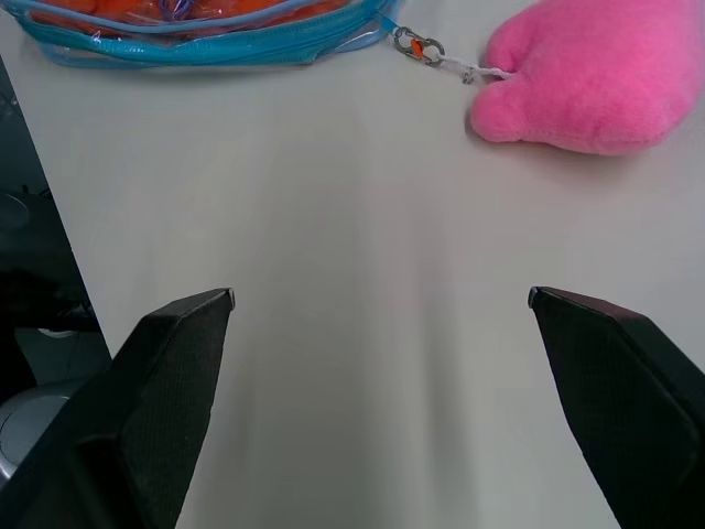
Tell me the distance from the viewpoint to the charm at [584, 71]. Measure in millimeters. I'd estimate 187 mm.
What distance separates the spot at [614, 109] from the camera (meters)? About 0.180 m.
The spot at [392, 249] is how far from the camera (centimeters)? 21.2 cm from the camera.
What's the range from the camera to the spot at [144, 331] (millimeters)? 72 mm from the camera.
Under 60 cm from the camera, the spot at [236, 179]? Yes
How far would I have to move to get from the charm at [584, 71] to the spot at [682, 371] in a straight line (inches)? Straight line: 6.6 in.
